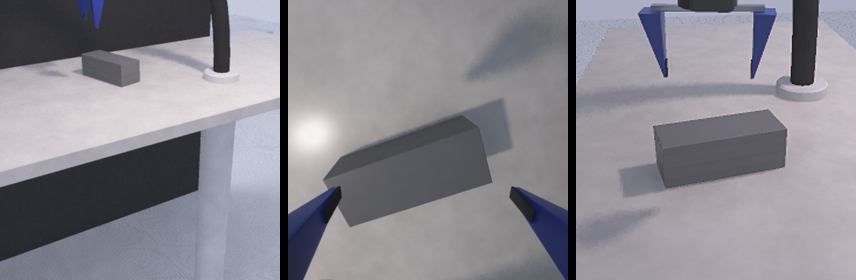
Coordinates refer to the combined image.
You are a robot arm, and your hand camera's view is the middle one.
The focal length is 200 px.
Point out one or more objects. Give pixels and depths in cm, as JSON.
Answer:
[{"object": "block", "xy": [410, 171], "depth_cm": 19.0}]

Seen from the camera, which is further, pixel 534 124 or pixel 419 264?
pixel 419 264

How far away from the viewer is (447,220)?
0.932ft

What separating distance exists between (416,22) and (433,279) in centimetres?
36.3

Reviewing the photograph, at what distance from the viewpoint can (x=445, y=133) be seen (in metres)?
0.195

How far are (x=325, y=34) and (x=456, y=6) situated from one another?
13.6cm

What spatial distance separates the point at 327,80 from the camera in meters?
0.207

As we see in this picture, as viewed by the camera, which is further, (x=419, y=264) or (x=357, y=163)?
(x=419, y=264)

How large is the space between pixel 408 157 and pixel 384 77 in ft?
0.309

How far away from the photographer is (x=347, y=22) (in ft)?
0.632

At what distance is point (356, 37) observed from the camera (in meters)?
0.197

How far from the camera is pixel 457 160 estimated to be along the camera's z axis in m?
0.192

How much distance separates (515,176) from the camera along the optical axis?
10.70 inches

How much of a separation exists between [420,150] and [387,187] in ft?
0.168

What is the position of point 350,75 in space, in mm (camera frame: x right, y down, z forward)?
(-85, -70, 208)

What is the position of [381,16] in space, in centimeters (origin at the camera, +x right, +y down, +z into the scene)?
(-4.8, -12.4, 19.5)

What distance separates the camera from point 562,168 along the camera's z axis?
0.904ft

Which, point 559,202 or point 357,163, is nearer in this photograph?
point 357,163
